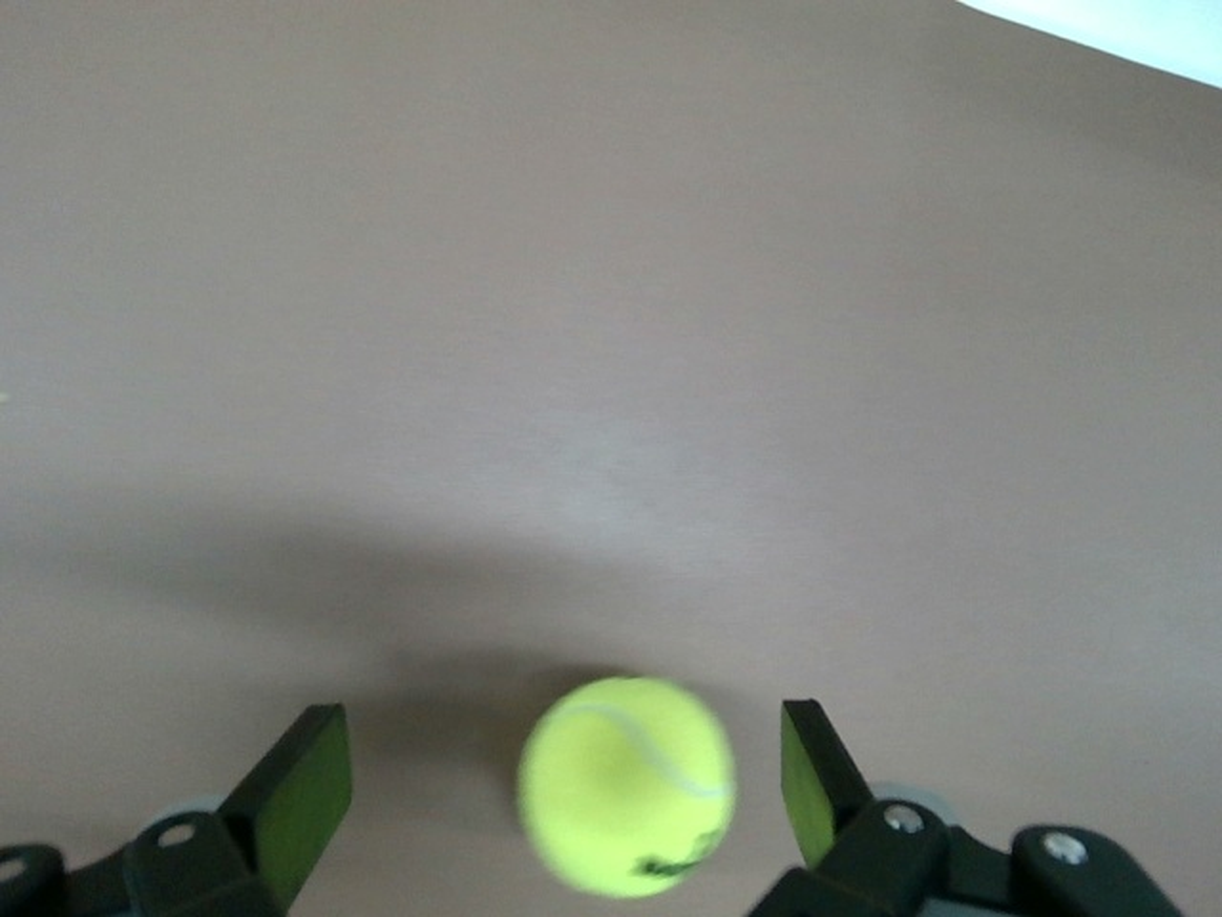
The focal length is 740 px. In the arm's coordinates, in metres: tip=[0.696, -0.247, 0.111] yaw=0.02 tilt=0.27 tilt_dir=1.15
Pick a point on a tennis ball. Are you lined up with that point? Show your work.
Tennis ball: at (625, 774)
Where the gripper would land: (548, 660)
Gap right in the image: about 0.020 m
Gap up in the image: about -0.027 m
Image right, in the arm's axes = (cos(yaw), sin(yaw)) = (cos(0.02), sin(0.02)) = (1.000, 0.020)
Image up, in the arm's axes = (-sin(yaw), cos(yaw)) = (-0.020, 1.000)
Move = gap right * image right + gap up * image up = 0.020 * (1.000, 0.020) + (-0.027) * (-0.020, 1.000) = (0.021, -0.027) m
New position = tip + move = (0.696, -0.247) + (0.021, -0.027) = (0.717, -0.274) m
Distance to move = sqrt(0.021^2 + (-0.027)^2) = 0.034 m
Lined up (within 0.02 m)? 0.034 >= 0.02, so no
